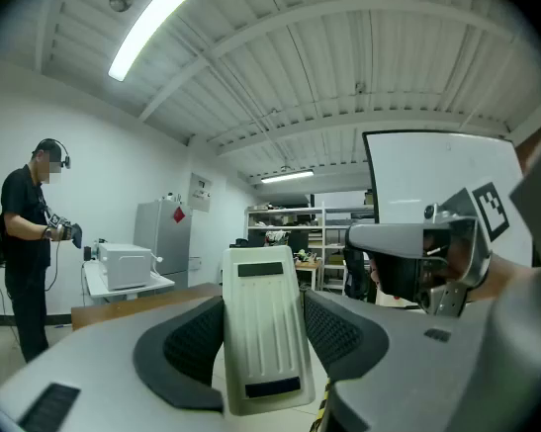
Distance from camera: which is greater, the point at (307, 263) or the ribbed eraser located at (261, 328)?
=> point at (307, 263)
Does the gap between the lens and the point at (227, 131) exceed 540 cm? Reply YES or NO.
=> NO
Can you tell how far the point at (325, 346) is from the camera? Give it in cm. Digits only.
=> 6.1
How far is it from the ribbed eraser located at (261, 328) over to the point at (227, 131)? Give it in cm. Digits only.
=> 261.3
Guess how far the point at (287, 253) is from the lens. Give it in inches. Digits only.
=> 4.0
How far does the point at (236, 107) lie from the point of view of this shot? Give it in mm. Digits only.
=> 1703
